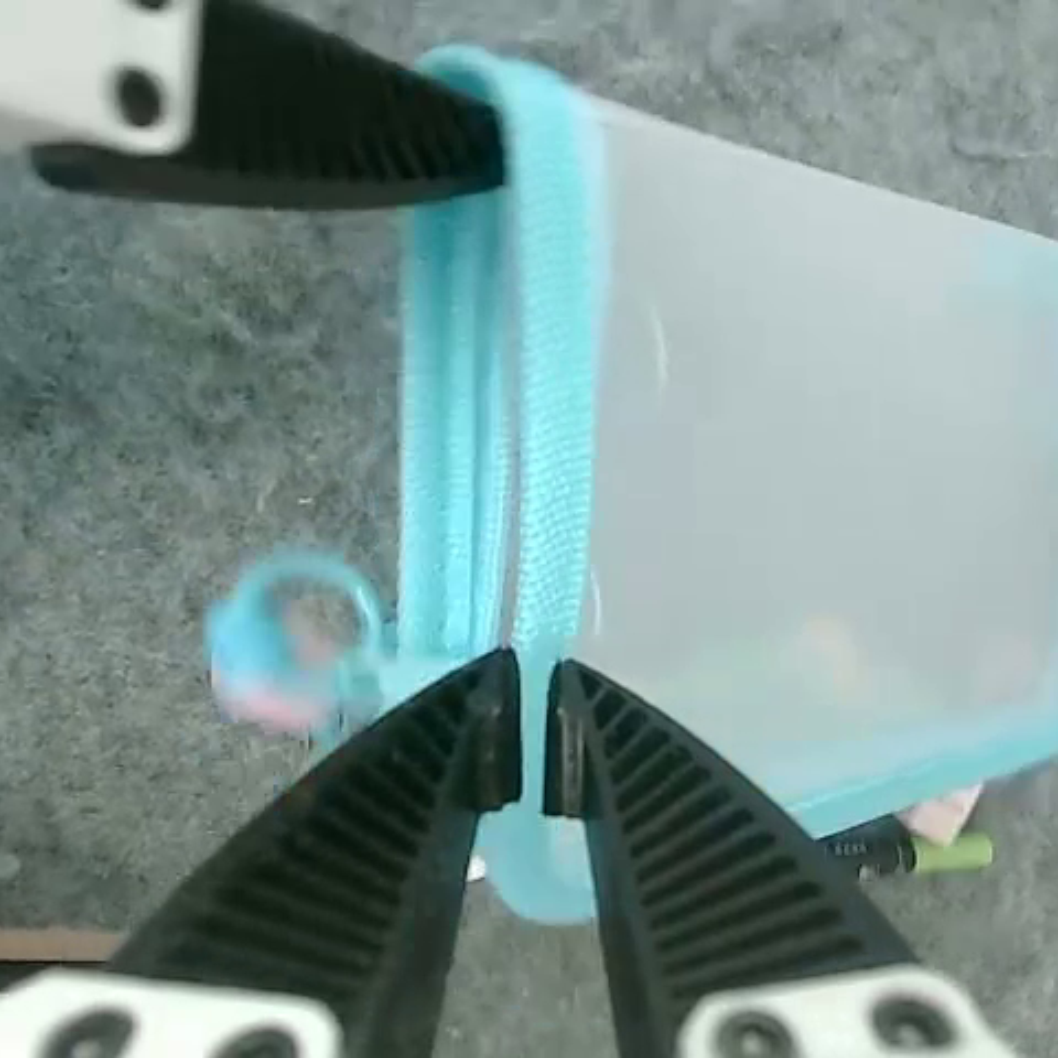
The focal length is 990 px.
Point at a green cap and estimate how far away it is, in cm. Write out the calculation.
Position in the image: (970, 854)
Opposite edges: (916, 854), (993, 849)
Apparent span = sqrt((993 - 916)^2 + (854 - 849)^2) = 77 px
Actual span: about 2.4 cm
Depth = focal length * actual span / apparent span = 990 * 2.4 / 77 = 30.9 cm
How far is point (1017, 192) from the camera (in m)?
0.271
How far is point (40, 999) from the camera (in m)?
0.072
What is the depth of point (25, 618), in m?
0.237
